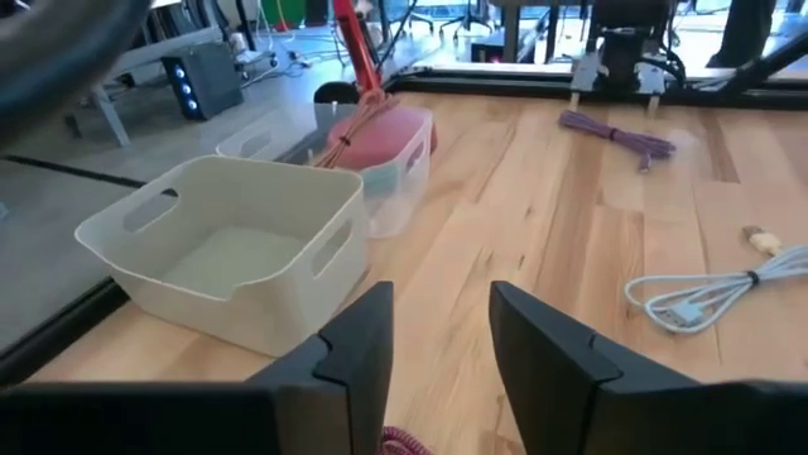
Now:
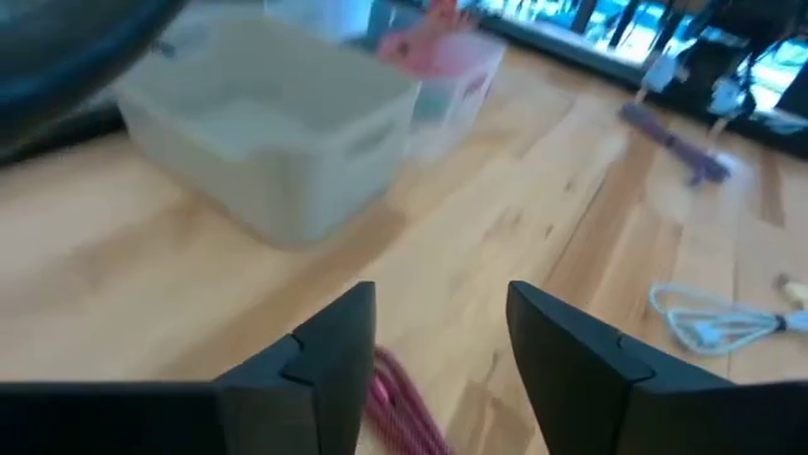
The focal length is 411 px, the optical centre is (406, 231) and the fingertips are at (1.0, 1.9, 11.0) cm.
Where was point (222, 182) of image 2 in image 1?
[220, 321]
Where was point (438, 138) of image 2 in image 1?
[399, 209]
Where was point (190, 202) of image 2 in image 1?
[198, 344]
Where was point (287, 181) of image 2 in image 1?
[272, 305]
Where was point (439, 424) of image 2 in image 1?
out of view
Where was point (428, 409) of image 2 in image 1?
out of view
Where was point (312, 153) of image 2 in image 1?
[285, 275]
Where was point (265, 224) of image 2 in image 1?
[267, 345]
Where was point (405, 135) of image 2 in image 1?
[368, 219]
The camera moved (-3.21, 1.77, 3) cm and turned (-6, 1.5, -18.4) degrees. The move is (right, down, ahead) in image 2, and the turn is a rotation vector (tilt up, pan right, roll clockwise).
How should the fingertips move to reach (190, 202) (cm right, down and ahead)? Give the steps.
In image 1: (198, 344)
Lens distortion: small
Corrected for the turn = (198, 344) rotated by (6, -1.5, 18.4) degrees = (169, 228)
Shift in y = 228 - 202 = 26 px
Pixels from centre = 228 - 231 = -3 px
Depth = (focal length * move down - pixels from centre * move ahead) / shift = (411 * 1.77 - (-3) * 3) / 26 = (727.47 - (-9)) / 26 = 736.47 / 26 = 28.3 cm
Right of the camera ≈ -15.1 cm
Down from the camera ≈ -2.0 cm
Offset = (right, down, depth) - fingertips = (-15.1, -2.0, 28.3) - (1.0, 1.9, 11.0) = (-16.1, -3.9, 17.3) cm
Between the fingers? no
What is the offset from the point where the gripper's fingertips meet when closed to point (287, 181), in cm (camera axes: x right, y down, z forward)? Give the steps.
In image 1: (272, 305)
Lens distortion: small
Corrected for the turn = (272, 305) rotated by (6, -1.5, 18.4) degrees = (251, 215)
Shift in x = 251 - 287 = -36 px
Pixels from centre = 251 - 406 = -155 px
Depth = (focal length * move right - pixels from centre * move ahead) / shift = (411 * (-3.21) - (-155) * 3) / (-36) = (-1319.31 - (-465)) / (-36) = -854.31 / (-36) = 23.7 cm
Right of the camera = (x - centre x) * depth / focal length = (287 - 406) * 23.7 / 411 = -6.9 cm
Down from the camera = (y - centre y) * depth / focal length = (181 - 231) * 23.7 / 411 = -2.9 cm
Offset = (right, down, depth) - fingertips = (-6.9, -2.9, 23.7) - (1.0, 1.9, 11.0) = (-7.9, -4.8, 12.7) cm
Between the fingers? no
